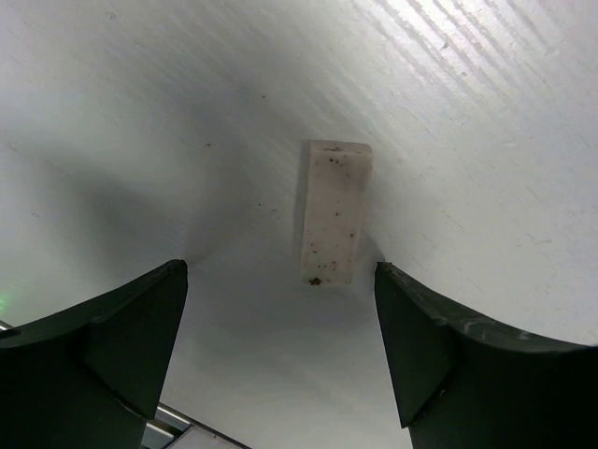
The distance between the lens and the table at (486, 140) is 122 millimeters.
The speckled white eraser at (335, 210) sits 125 millimeters from the camera.
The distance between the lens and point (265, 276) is 154 millimeters.
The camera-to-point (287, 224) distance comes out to 141 millimeters.
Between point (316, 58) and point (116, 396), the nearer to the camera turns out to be point (116, 396).
